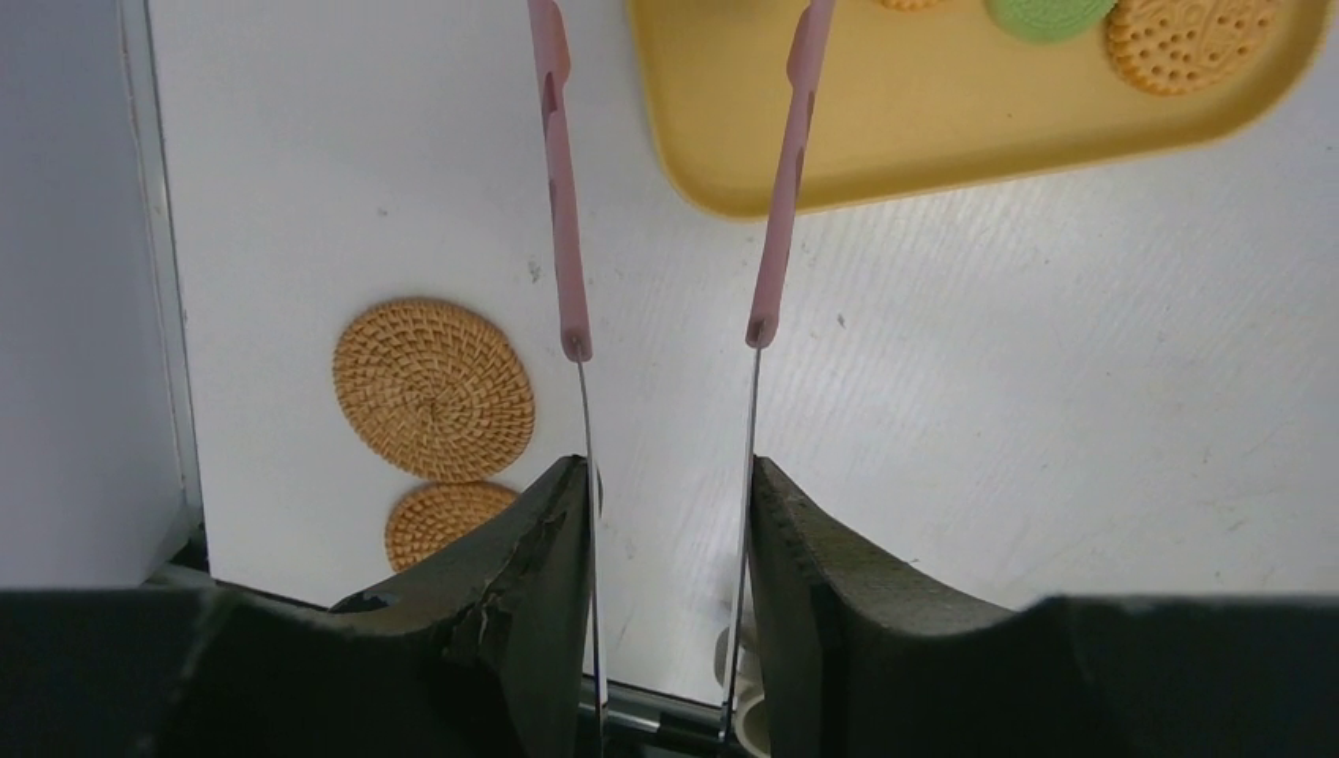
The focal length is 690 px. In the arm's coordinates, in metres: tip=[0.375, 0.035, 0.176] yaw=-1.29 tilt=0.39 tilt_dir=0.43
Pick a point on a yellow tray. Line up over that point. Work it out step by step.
Yellow tray: at (956, 106)
Going straight down, the gripper lands at: (701, 254)
Error right in the image ≈ 0.092 m
Error up in the image ≈ 0.060 m
Image right, in the arm's axes = (cos(yaw), sin(yaw)) = (cos(-1.29), sin(-1.29)) = (0.277, -0.961)
Image up, in the arm's axes = (-sin(yaw), cos(yaw)) = (0.961, 0.277)
Move = error right × image right + error up × image up = 0.092 × (0.277, -0.961) + 0.060 × (0.961, 0.277) = (0.083, -0.072) m
Target = tip + move = (0.375, 0.035) + (0.083, -0.072) = (0.458, -0.037) m
Distance to move = √(0.083² + (-0.072)²) = 0.110 m
Lined up before the move (within 0.02 m)? 0.110 ≥ 0.02, so no
